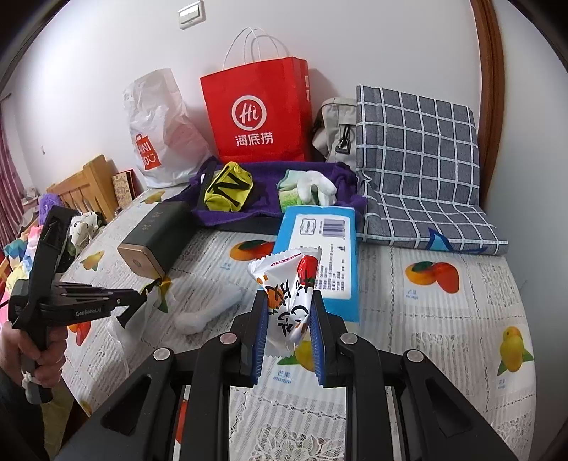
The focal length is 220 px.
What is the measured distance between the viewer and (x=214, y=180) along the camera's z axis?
37.8 cm

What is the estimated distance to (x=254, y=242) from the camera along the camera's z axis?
330mm

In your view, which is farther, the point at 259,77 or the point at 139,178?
the point at 139,178

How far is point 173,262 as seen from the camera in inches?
12.11

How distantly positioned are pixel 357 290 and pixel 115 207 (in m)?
1.132

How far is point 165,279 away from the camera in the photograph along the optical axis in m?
0.287

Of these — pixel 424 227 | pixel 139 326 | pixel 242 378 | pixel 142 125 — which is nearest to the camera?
pixel 242 378

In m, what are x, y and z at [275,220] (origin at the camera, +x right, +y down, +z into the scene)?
(-0.019, -0.029, 0.313)

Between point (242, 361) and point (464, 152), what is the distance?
0.479 m

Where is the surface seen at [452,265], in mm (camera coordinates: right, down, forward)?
(231, 34, 245)

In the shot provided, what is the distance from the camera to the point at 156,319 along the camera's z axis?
234mm

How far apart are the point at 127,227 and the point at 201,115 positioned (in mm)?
388

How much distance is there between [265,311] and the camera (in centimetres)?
10.2

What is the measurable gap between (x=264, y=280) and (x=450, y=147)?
427 mm

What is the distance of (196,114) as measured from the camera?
54.5 centimetres

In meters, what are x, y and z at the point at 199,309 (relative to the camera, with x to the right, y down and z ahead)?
(-0.109, 0.084, 0.244)

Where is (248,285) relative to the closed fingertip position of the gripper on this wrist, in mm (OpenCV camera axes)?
(-51, 19, 140)

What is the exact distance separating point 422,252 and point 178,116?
593 millimetres

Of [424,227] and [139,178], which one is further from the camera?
[139,178]

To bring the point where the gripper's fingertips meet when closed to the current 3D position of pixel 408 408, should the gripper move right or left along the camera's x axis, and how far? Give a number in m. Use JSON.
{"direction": "right", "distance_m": 0.034}

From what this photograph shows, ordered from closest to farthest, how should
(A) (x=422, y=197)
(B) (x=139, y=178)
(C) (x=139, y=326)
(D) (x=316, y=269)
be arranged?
(D) (x=316, y=269) < (C) (x=139, y=326) < (A) (x=422, y=197) < (B) (x=139, y=178)

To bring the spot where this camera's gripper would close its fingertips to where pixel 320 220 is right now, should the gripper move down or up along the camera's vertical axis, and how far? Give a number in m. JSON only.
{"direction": "up", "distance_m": 0.060}

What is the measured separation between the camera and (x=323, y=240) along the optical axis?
22.8cm

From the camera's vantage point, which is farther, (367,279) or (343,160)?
(343,160)

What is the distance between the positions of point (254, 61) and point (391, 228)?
52.9 cm

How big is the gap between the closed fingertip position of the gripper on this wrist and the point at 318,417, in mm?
120

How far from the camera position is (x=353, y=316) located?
6.47 inches
